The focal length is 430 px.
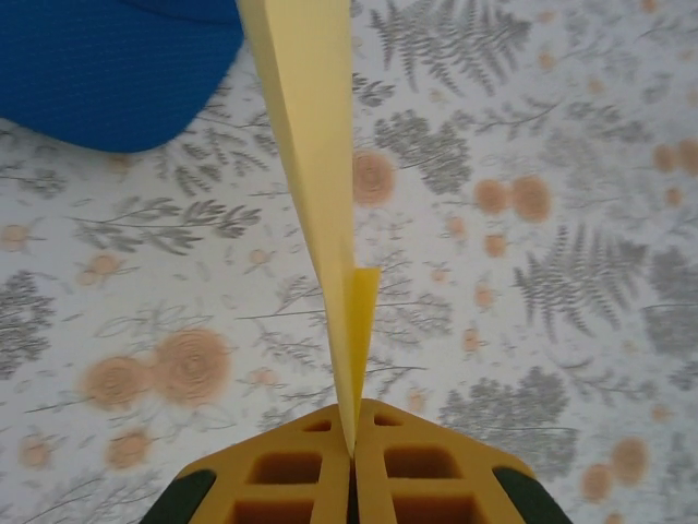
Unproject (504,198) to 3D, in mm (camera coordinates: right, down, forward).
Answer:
(130, -52, 349)

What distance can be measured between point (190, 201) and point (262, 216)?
4.6 centimetres

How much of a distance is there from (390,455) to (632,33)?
1.699ft

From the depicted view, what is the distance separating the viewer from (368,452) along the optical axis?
0.224 ft

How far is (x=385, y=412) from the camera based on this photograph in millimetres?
83

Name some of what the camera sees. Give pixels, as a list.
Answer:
- paper (311, 131)

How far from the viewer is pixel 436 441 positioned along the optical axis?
0.071 m

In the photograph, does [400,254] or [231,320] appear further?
[400,254]

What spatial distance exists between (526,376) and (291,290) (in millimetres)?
199

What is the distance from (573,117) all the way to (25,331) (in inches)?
17.45

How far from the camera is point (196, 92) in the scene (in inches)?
10.51

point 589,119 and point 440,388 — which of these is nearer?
point 440,388

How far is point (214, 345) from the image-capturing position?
264mm

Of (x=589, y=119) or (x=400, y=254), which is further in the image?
(x=589, y=119)

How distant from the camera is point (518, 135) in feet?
1.185

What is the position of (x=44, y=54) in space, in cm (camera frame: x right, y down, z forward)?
(-15.5, -10.8, 22.0)

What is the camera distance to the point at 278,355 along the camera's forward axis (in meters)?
0.276

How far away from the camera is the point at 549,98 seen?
1.236 feet
